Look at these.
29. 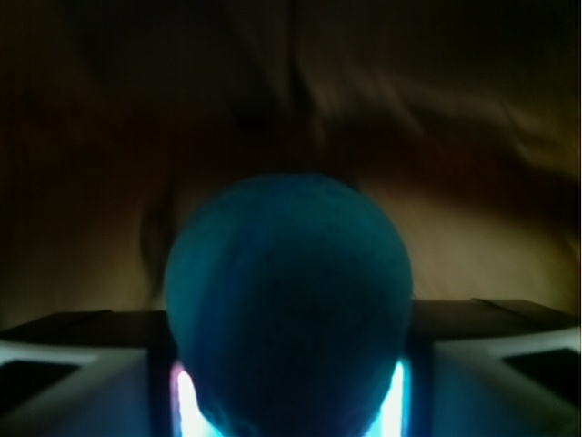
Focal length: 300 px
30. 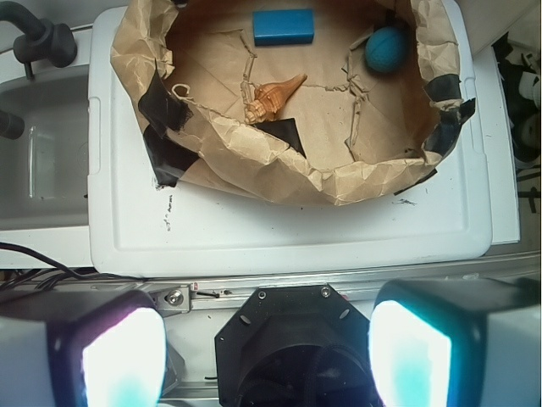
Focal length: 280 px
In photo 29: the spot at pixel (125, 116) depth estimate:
8.8 centimeters.
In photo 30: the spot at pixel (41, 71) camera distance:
29.7 centimeters.
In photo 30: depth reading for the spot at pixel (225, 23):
29.2 centimeters.
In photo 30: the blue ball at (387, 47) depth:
25.4 centimeters.
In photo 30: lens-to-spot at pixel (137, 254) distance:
28.2 centimeters.
